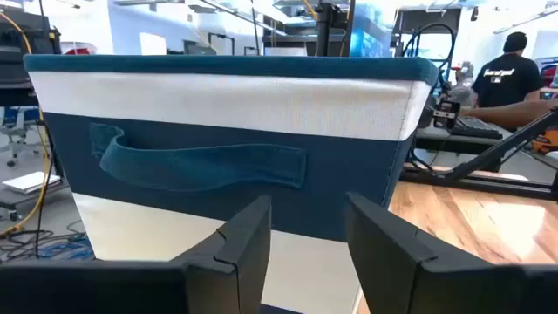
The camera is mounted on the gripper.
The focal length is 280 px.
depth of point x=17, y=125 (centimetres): 237
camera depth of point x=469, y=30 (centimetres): 351
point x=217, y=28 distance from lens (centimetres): 398
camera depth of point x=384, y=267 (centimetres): 7
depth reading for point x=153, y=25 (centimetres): 394
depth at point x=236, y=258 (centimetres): 6
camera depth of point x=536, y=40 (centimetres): 318
